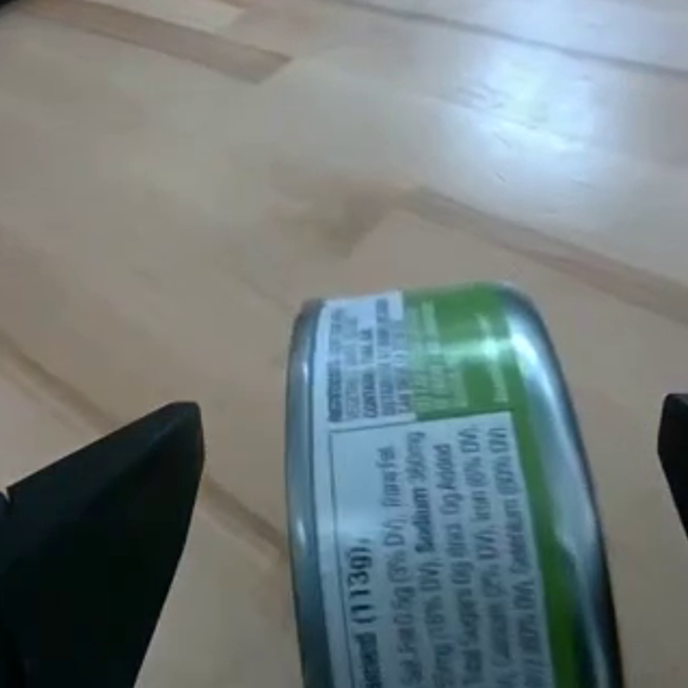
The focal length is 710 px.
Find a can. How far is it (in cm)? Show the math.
Position in the image: (455, 613)
Edge pixels: (291, 519), (591, 492)
Size in pixels = √((591 - 291)² + (519 - 492)²) = 301 px
Real size ≈ 3.6 cm
Depth = focal length · real size / size in pixels = 710 · 3.6 / 301 = 8.5 cm
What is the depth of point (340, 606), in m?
0.079
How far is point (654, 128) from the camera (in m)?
0.237
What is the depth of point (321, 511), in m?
0.084
